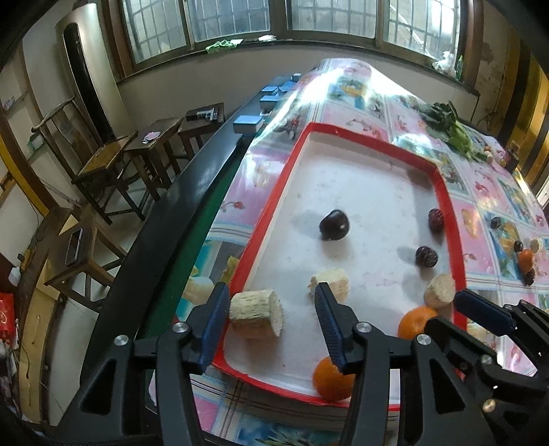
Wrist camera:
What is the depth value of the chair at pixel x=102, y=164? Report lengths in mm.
900 mm
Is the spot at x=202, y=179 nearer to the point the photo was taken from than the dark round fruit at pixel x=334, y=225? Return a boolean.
false
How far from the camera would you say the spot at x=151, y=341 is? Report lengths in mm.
68 mm
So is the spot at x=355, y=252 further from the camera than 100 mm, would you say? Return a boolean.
true
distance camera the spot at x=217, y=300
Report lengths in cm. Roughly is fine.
10 cm
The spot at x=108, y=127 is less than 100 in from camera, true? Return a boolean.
true
